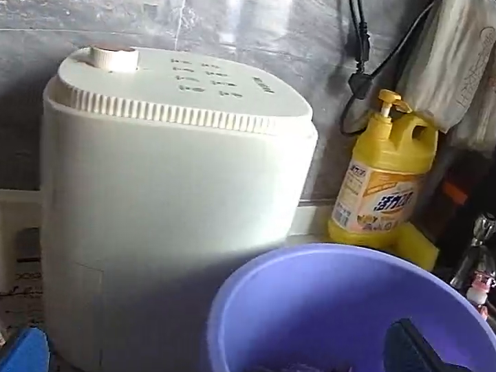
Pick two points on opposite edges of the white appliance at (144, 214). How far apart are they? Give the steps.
Real size: about 18.1 cm
Edge pixels: (41, 210), (291, 220)
Apparent size = sqrt((291 - 41)^2 + (220 - 210)^2) = 250 px
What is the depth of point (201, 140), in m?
0.246
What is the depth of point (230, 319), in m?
0.243
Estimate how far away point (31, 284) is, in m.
0.437
